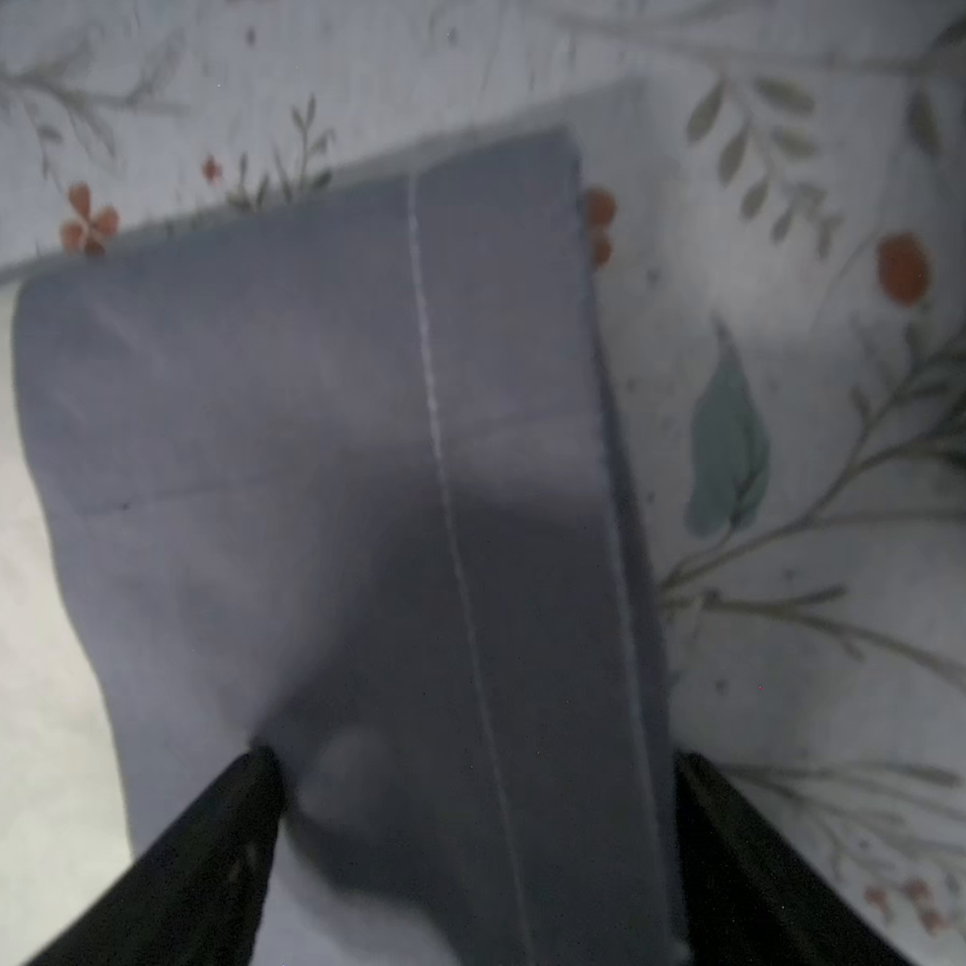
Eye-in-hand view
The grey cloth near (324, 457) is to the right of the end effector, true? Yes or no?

no

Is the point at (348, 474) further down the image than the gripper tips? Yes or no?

no

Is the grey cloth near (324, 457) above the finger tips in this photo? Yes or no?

yes

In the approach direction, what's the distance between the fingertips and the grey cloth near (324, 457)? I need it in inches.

0.5 inches

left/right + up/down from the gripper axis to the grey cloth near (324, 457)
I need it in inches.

1.0 inches left, 2.1 inches up

